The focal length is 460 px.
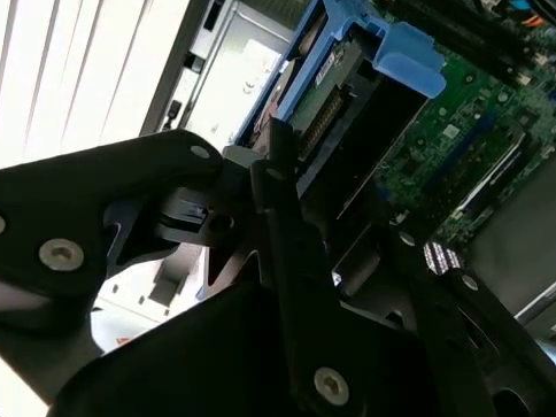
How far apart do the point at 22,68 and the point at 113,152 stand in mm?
461

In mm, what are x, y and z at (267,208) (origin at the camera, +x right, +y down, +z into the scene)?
(-2, 0, 99)

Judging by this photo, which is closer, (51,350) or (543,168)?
(51,350)

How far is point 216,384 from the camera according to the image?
65 mm

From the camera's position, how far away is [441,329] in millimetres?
88

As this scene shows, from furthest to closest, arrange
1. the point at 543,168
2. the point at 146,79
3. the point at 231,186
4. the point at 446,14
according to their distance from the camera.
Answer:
the point at 543,168
the point at 446,14
the point at 146,79
the point at 231,186

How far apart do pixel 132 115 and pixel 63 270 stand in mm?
254

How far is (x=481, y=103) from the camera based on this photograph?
433 mm

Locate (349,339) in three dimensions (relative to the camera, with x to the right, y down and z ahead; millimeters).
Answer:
(12, 21, 75)

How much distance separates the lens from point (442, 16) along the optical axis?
0.392 meters

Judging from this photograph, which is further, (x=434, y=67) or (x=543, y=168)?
(x=543, y=168)

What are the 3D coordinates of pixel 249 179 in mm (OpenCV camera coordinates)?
(-7, -7, 115)

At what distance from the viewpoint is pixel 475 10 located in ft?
1.260

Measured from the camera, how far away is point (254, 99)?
30.6 cm

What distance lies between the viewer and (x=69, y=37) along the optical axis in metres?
0.449

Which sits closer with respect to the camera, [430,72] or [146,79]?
[430,72]

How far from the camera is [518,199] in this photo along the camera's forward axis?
1.552ft

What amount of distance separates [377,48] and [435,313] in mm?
74

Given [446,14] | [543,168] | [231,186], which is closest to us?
[231,186]

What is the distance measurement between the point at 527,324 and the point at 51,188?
398mm

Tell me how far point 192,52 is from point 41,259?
0.240 meters

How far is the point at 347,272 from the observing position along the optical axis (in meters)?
0.129

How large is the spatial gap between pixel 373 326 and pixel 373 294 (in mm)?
27
